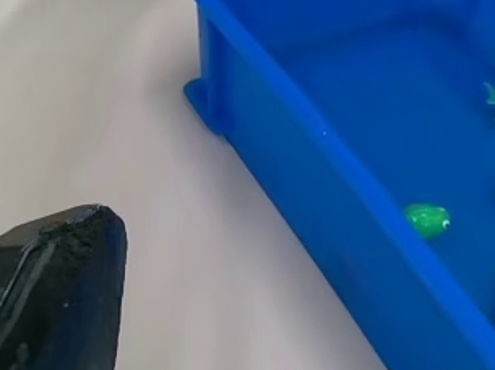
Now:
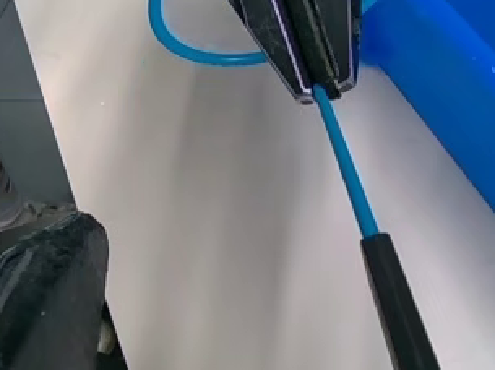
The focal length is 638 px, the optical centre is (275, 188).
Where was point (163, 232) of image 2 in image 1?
hidden
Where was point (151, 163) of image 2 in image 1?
[2, 197]
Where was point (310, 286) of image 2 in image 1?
[152, 317]
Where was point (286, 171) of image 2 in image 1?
[136, 216]
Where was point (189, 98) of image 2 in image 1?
[45, 143]
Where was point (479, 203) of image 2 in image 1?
[303, 255]
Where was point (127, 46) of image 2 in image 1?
out of view
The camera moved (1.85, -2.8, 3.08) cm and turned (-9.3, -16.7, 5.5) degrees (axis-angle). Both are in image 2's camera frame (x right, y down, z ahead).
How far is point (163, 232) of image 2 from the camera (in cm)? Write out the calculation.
Same point in image 1: hidden, so can't triangulate
Depth by eye ≈ 28.3 cm
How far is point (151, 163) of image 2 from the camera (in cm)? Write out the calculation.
Same point in image 1: (2, 197)
Lens distortion: small
With the camera's turn undone = (2, 197) rotated by (9.3, 16.7, -5.5) degrees = (199, 111)
Shift in y = 111 - 163 = -52 px
Pixels from centre = 111 - 188 = -77 px
Depth = (focal length · move down - pixels from centre · move ahead) / shift = (638 · (-2.8) - (-77) · 3.08) / (-52) = (-1786.4 - (-237.16)) / (-52) = -1549.24 / (-52) = 29.8 cm
